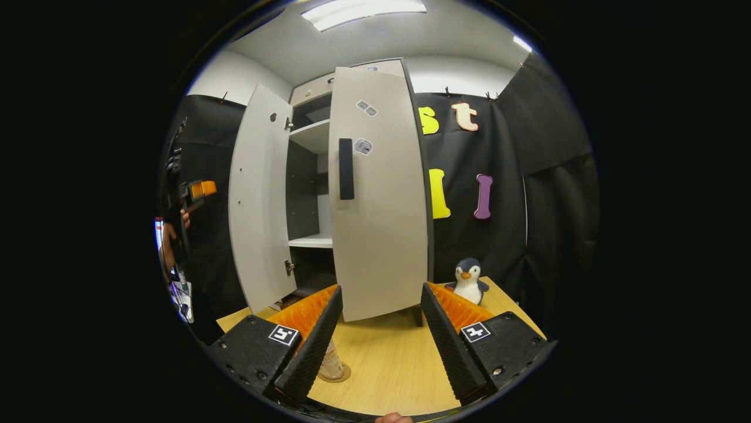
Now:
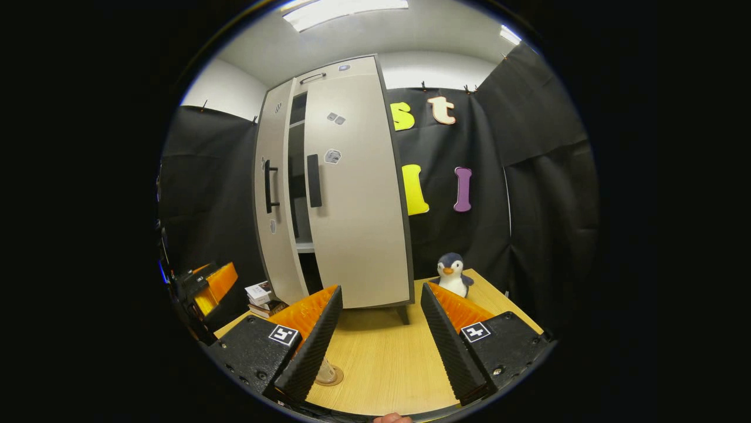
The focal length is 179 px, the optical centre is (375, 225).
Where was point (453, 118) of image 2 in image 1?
[476, 125]
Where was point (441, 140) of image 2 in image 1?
[464, 146]
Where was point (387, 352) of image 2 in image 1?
[397, 353]
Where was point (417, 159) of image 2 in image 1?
[441, 164]
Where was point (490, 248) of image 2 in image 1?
[506, 257]
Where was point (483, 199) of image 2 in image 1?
[503, 207]
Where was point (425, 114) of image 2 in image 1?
[449, 120]
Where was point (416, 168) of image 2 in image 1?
[440, 173]
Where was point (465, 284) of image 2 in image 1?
[480, 290]
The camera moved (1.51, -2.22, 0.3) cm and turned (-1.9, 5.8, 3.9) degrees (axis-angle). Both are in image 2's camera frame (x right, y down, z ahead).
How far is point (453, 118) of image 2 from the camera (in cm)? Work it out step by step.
Match in image 1: (476, 125)
Lens distortion: too large to triangulate
Depth ≈ 83.9 cm
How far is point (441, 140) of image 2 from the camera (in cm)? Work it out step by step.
Match in image 1: (464, 146)
Lens distortion: too large to triangulate
Depth ≈ 87.0 cm
